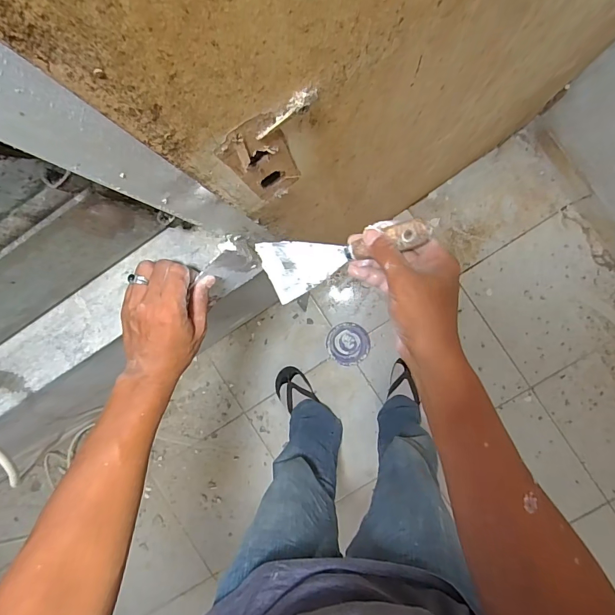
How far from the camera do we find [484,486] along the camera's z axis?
298 millimetres

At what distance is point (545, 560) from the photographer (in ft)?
0.911

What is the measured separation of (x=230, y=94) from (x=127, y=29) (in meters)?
0.065

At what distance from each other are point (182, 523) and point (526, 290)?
53.99 inches

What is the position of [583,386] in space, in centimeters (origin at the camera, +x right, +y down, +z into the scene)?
(83.7, 23.8, 119.6)

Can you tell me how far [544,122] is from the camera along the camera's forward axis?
1.042m

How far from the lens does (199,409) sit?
133.8 centimetres

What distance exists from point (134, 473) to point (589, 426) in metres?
1.332

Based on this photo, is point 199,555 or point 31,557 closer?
point 31,557

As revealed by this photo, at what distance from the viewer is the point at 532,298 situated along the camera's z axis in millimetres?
1195

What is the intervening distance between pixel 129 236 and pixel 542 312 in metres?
1.208

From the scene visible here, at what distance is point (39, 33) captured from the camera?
4.51 inches

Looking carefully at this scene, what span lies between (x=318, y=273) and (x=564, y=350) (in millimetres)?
1118

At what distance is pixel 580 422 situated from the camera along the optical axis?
1203 millimetres

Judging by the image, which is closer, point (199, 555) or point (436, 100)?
point (436, 100)

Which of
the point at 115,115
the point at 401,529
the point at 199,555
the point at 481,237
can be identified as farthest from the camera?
the point at 199,555

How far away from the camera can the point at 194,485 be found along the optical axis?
1350 millimetres

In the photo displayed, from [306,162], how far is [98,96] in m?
0.206

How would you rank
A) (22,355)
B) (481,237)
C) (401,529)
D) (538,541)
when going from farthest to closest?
(481,237) → (401,529) → (22,355) → (538,541)

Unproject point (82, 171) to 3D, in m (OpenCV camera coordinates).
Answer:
(-0.117, -0.071, 0.200)

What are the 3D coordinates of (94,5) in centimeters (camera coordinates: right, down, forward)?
(-6.5, -9.2, 11.6)

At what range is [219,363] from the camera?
4.337ft

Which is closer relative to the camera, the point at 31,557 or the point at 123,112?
the point at 123,112
